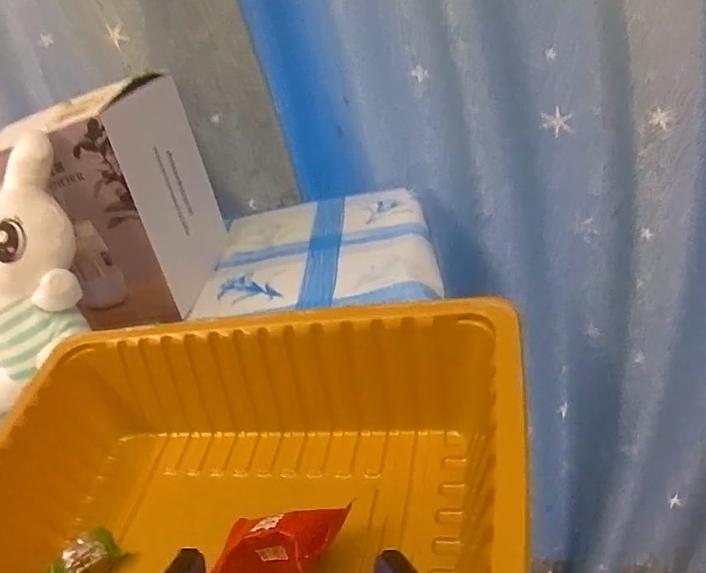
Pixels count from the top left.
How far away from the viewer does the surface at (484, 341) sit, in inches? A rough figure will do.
Roughly 11 inches.
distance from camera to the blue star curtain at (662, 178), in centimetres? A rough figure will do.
Roughly 49 centimetres.
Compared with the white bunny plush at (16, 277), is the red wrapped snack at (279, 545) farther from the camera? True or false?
False.
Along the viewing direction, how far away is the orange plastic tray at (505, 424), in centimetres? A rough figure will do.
Roughly 23 centimetres.
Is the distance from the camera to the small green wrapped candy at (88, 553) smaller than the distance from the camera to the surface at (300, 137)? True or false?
True.
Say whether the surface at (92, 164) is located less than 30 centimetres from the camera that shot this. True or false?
False.
